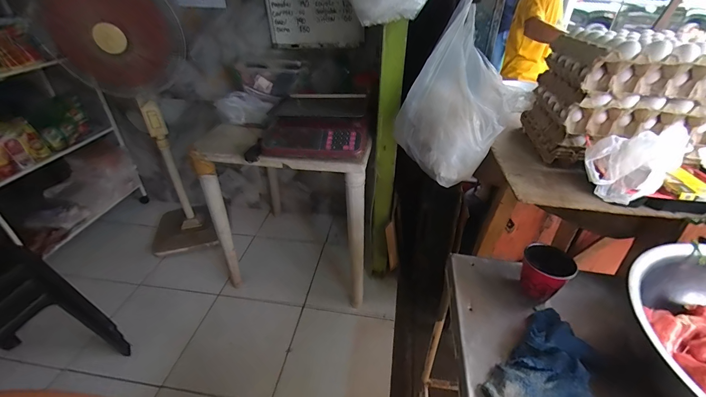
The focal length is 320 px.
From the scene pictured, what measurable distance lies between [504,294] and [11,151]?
1.877 metres

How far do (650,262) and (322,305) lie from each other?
110.6 centimetres

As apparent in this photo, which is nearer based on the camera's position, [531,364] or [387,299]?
[531,364]

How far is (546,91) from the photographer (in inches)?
32.67

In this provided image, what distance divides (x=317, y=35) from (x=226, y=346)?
1.277 meters

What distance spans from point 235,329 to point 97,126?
4.085 ft

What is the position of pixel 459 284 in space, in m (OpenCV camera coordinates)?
(0.215, 0.174, 0.638)

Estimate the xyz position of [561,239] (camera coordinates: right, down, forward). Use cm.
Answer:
(77.1, 15.3, 117.5)

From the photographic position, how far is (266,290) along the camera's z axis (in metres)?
1.405

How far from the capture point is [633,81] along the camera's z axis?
62.1 cm

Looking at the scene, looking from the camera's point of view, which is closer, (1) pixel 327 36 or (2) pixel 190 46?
(1) pixel 327 36

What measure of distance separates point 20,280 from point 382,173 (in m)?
1.109

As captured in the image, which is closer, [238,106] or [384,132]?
[384,132]

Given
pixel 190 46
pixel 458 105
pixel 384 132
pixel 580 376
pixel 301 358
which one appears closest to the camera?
pixel 580 376

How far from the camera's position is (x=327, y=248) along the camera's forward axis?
5.361 feet

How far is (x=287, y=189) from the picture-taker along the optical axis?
176.7 cm

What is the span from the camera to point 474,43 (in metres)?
0.852

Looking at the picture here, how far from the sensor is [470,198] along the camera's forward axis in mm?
1413

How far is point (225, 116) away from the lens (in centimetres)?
121.4

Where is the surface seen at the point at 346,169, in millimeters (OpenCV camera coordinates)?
(-19, -90, 979)

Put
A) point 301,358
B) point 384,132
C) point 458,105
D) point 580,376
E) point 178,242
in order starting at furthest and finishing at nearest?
1. point 178,242
2. point 301,358
3. point 384,132
4. point 458,105
5. point 580,376

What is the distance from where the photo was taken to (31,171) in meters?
1.442

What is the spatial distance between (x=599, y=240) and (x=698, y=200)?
2.701 feet
